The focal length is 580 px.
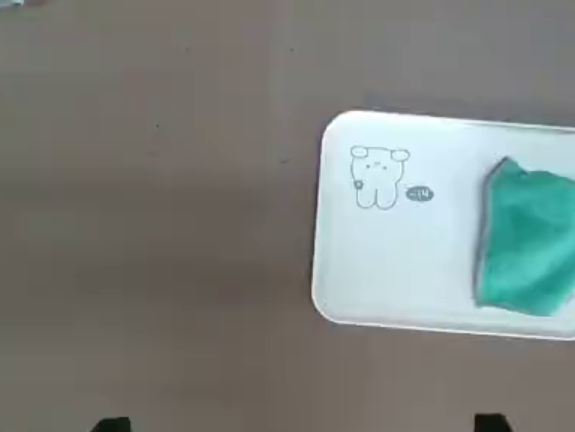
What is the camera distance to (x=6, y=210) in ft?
2.064

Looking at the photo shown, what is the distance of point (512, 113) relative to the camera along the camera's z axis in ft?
1.840

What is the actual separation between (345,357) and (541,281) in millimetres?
218

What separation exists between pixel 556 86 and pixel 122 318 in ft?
1.668

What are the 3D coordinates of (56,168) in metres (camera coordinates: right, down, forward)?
(-0.236, -0.048, 0.617)

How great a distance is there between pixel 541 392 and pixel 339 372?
0.719 feet

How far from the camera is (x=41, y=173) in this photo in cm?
61.9

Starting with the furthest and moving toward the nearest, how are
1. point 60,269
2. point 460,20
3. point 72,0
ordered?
point 60,269, point 72,0, point 460,20

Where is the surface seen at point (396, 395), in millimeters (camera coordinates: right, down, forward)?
(118, 194, 618)

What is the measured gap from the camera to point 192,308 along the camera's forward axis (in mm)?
626

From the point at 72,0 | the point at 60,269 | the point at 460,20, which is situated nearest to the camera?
the point at 460,20

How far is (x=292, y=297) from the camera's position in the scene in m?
0.613

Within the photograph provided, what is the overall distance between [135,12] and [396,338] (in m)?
0.423

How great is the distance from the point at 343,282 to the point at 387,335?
0.073 metres

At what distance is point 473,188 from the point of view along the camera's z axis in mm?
576

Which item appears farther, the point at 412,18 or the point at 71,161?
the point at 71,161

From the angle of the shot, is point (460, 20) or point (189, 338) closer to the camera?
point (460, 20)

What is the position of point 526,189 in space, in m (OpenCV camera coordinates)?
(0.228, -0.025, 0.534)

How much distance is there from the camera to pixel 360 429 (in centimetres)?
62.8

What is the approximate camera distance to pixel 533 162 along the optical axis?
0.564 metres

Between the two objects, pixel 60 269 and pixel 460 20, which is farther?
pixel 60 269

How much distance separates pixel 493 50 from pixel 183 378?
0.470m

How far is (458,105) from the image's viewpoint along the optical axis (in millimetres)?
566
